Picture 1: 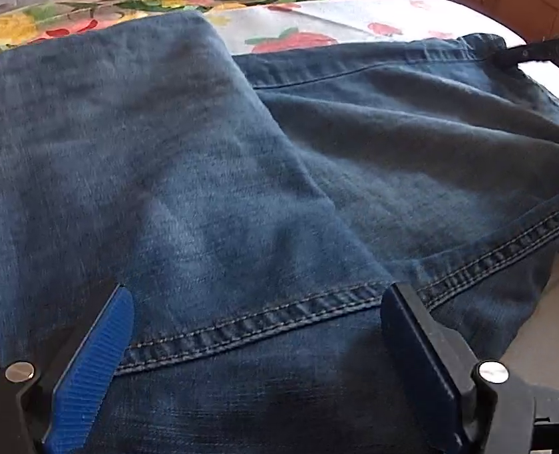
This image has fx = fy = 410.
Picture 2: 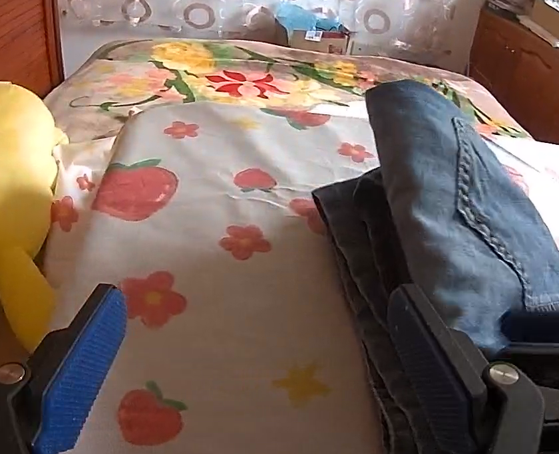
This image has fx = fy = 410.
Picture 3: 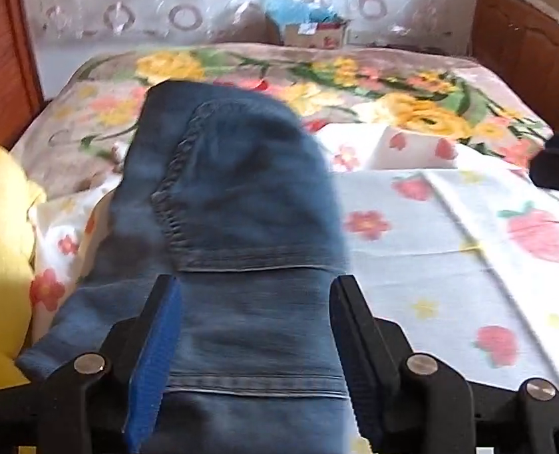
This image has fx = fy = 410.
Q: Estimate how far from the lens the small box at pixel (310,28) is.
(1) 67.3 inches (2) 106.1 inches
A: (1)
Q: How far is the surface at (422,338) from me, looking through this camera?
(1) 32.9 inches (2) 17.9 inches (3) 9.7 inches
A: (3)
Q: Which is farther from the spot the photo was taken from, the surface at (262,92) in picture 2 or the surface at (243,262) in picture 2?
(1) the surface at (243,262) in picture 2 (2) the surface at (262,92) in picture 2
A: (2)
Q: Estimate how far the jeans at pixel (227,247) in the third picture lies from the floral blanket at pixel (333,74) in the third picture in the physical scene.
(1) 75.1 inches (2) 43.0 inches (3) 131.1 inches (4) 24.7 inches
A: (2)
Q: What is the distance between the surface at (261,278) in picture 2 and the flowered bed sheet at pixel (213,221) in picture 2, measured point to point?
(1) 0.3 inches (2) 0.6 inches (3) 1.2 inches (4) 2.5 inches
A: (4)
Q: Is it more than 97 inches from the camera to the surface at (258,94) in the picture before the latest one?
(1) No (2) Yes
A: (1)
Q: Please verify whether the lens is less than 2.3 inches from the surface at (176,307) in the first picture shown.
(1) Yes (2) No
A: (2)
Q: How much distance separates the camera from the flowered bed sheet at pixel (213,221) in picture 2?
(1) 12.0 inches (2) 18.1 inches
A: (1)
